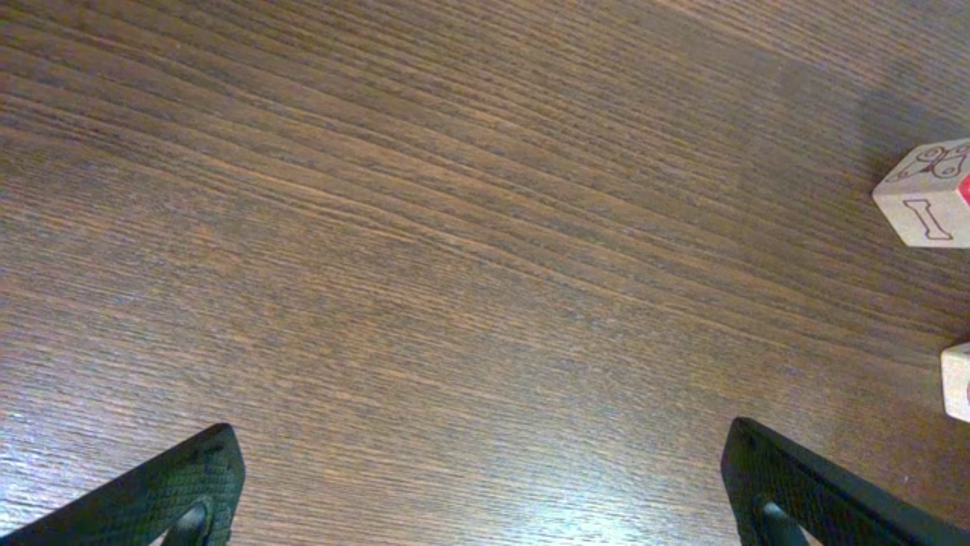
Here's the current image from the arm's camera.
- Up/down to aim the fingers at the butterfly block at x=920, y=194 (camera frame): Up.
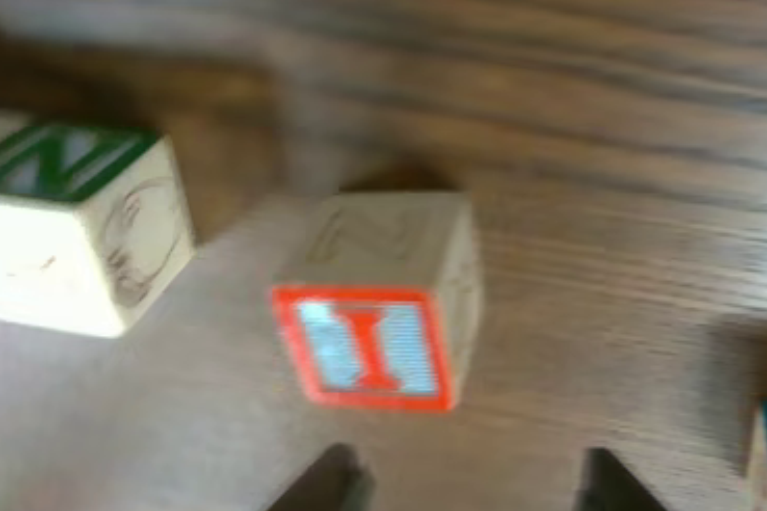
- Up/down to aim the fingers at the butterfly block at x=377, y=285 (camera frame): Up.
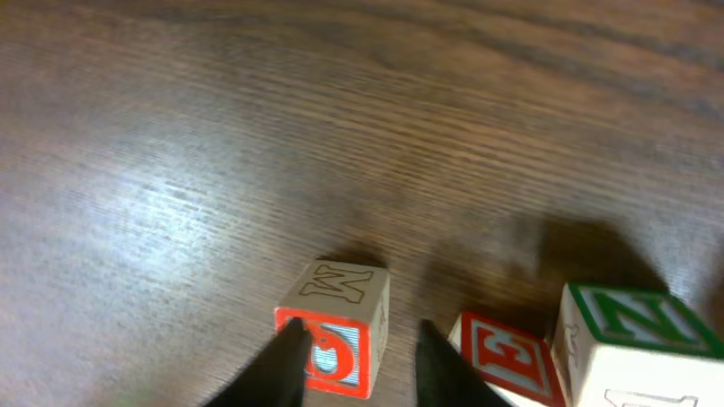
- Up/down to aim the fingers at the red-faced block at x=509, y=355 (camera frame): Down.
